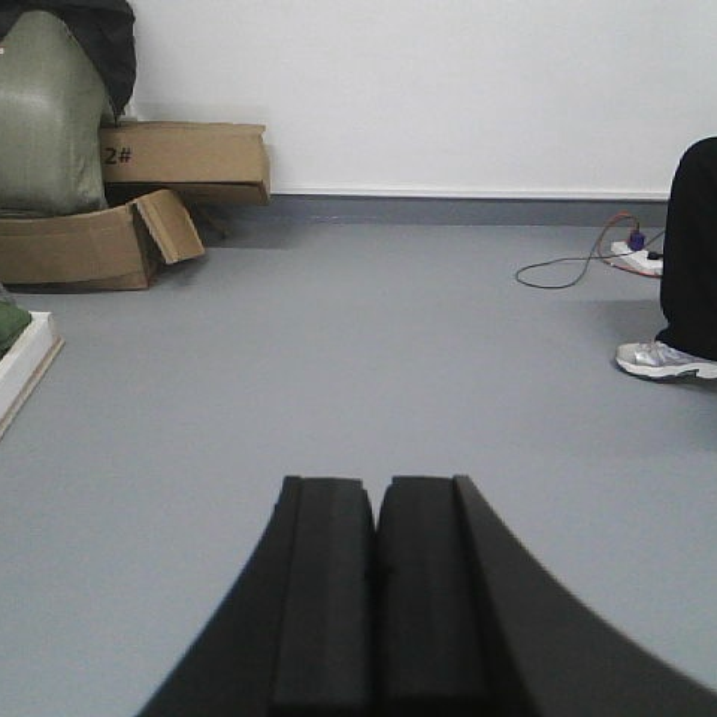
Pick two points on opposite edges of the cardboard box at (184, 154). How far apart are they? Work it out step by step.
Real size ≈ 24.9 cm
Edge pixels: (183, 199), (185, 123)
Size in the image = √((185 − 183)² + (199 − 123)²) = 76 px
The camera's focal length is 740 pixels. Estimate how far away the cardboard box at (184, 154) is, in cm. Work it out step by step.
Distance from the camera = focal length × real size ÷ size in the image = 740 × 24.9 ÷ 76 = 242.4 cm
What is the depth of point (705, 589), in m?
1.28
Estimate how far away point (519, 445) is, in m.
1.61
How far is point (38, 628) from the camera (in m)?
1.18
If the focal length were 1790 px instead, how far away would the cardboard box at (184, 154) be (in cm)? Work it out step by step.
Distance from the camera = focal length × real size ÷ size in the image = 1790 × 24.9 ÷ 76 = 586.5 cm
